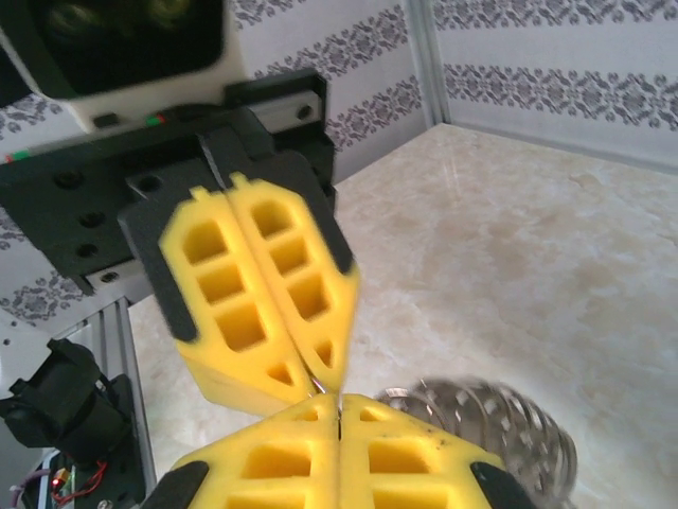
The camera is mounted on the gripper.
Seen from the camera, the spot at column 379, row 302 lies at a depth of 0.522 m.
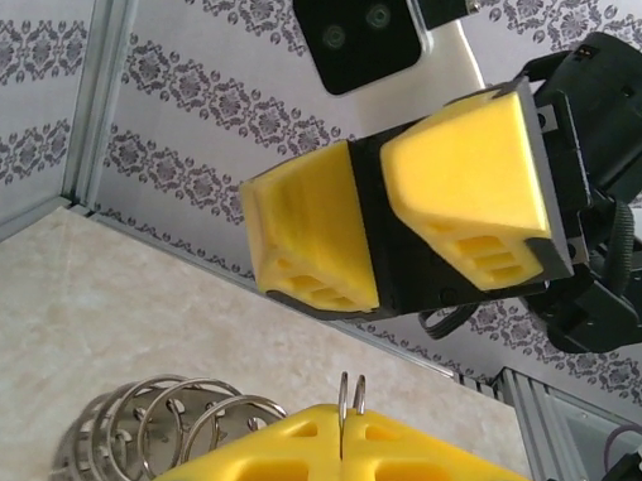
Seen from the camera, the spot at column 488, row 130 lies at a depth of 0.107 m.
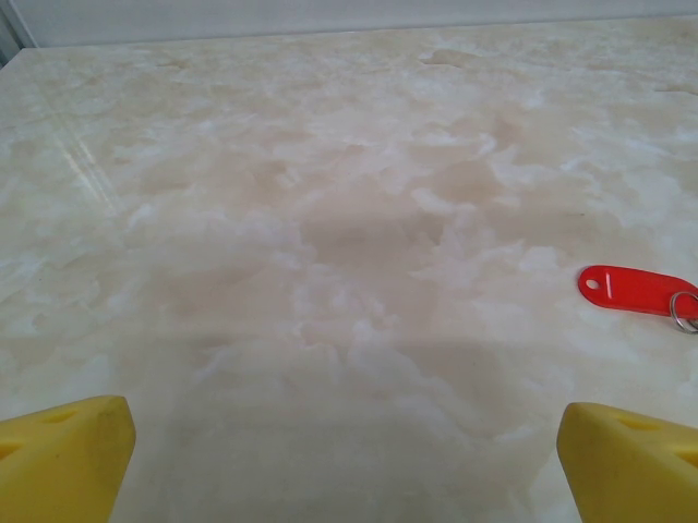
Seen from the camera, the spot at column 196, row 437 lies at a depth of 0.156 m.
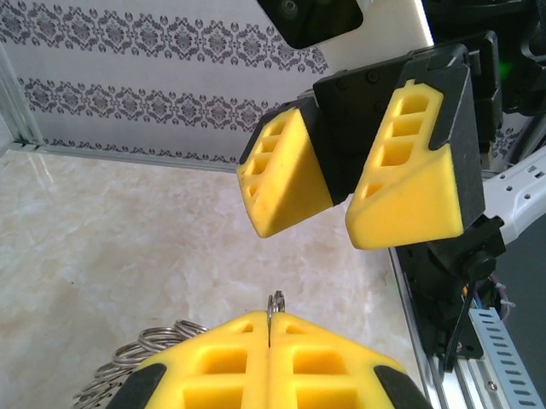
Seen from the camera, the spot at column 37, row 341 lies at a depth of 0.380 m.
